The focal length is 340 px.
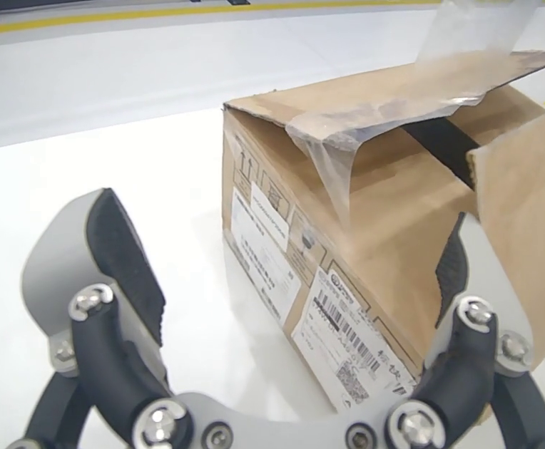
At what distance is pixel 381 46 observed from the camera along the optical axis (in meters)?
2.178

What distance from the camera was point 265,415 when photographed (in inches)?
10.92

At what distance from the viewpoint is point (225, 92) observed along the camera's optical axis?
5.326 ft

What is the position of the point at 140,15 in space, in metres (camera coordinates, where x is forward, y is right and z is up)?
(1.995, -0.810, 1.280)

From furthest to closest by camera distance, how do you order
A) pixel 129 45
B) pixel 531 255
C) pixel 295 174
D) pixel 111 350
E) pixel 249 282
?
pixel 129 45 → pixel 249 282 → pixel 295 174 → pixel 531 255 → pixel 111 350

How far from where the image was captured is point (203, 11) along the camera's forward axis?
214.4cm

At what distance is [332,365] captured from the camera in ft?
0.800

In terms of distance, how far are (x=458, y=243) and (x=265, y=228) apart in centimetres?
16.1

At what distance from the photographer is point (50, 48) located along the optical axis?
1662 mm

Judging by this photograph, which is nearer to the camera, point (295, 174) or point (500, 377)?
point (500, 377)

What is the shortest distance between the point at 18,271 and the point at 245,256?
211 millimetres

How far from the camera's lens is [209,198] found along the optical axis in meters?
0.397

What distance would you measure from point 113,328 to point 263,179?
0.161 meters

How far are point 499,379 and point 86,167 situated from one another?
43.5 cm

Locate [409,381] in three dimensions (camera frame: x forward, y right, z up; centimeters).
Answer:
(16.9, 6.8, -7.8)

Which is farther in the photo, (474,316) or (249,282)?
(249,282)

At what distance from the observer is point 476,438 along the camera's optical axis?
280 mm
